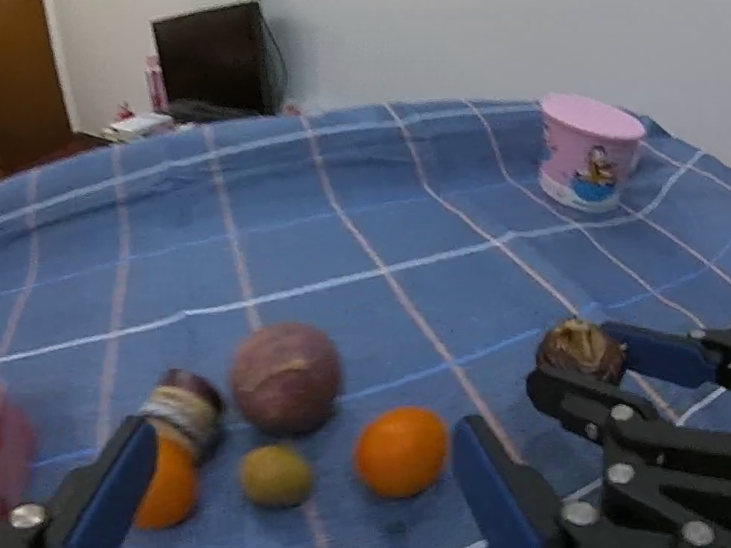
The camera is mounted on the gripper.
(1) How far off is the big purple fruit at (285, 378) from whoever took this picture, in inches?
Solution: 6.9 in
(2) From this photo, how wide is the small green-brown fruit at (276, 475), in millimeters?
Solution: 29 mm
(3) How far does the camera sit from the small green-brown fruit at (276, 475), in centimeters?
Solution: 16.3 cm
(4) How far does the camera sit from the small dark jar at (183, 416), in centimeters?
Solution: 17.9 cm
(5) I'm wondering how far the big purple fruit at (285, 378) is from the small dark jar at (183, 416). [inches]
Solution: 1.8 in
